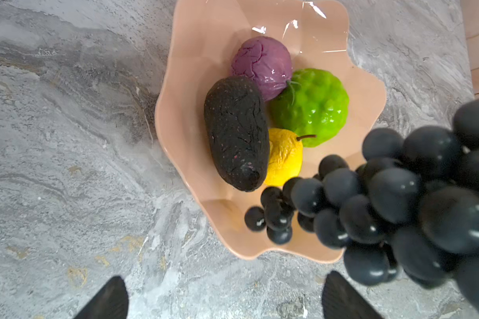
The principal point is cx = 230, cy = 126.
Q: Estimate the camera-relative 3D coordinates of the avocado. Units: meters. Axes: x right, y down, z forward.
A: (0.007, -0.023, 0.209)
